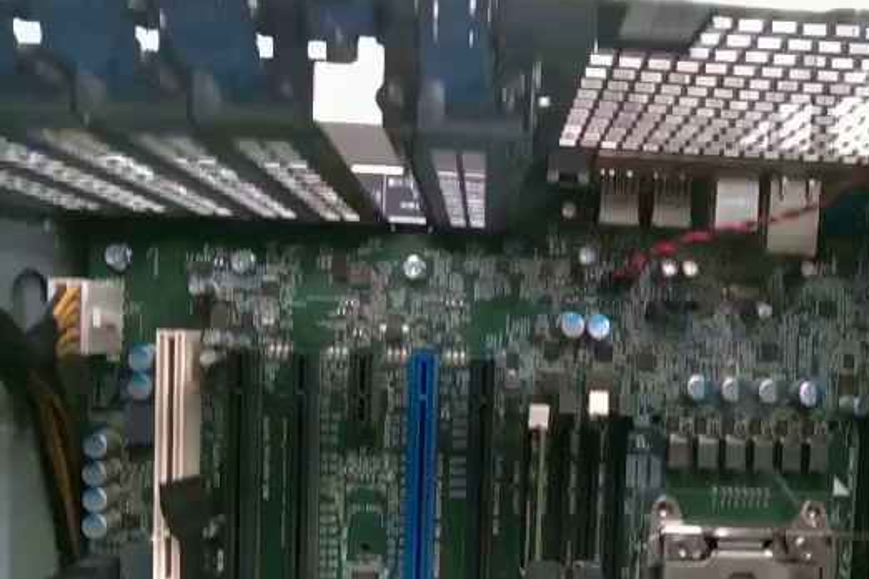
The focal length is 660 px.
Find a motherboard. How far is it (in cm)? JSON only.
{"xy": [420, 416], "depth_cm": 22.2}
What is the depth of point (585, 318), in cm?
23.2
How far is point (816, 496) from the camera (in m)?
0.240
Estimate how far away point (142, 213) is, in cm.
21.3
